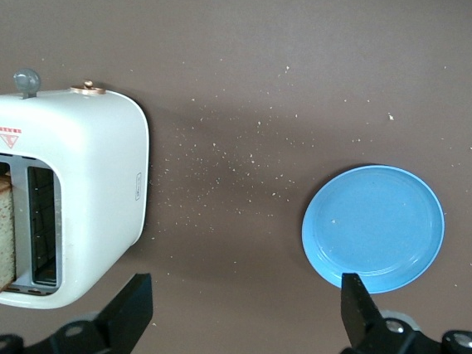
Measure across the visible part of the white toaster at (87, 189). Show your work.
Physical size ≈ 15.9 cm
Edges: (12, 189), (147, 189)
Size in the image = 147 − 12 = 135 px
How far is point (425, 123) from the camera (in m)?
0.43
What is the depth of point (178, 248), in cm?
49.3
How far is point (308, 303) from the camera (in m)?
0.51
